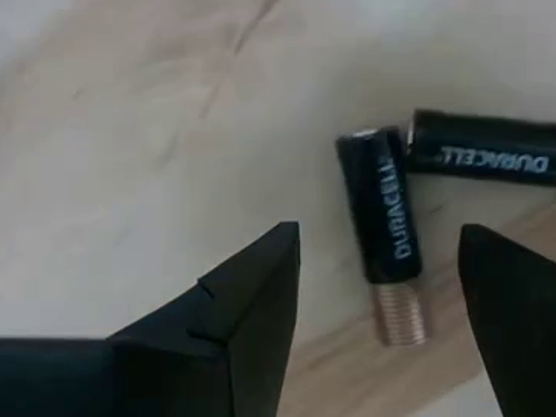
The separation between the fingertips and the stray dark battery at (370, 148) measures 2.4 centimeters.
